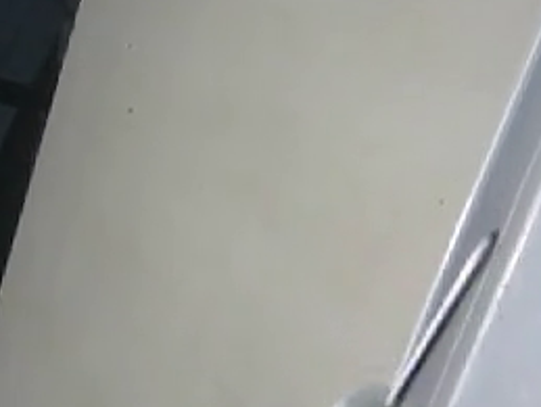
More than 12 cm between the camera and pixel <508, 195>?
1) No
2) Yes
2
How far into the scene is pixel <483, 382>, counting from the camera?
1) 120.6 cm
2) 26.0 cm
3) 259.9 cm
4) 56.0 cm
2
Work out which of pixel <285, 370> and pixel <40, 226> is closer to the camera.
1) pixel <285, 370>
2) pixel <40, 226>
1
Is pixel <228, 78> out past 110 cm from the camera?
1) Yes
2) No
2
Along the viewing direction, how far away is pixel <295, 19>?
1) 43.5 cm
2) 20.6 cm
1
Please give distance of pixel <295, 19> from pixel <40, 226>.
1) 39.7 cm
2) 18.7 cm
1
